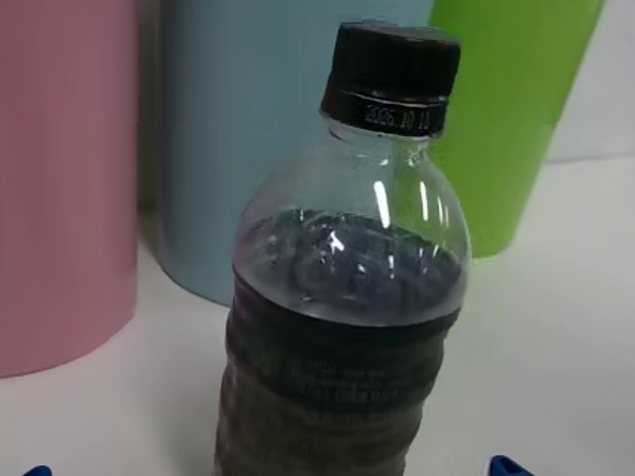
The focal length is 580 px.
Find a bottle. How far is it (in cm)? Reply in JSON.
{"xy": [346, 289], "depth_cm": 14.3}
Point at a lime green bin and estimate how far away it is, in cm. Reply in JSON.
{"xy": [522, 9], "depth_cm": 34.9}
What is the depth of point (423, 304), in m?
0.15
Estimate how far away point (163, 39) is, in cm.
30.2
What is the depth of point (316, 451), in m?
0.17
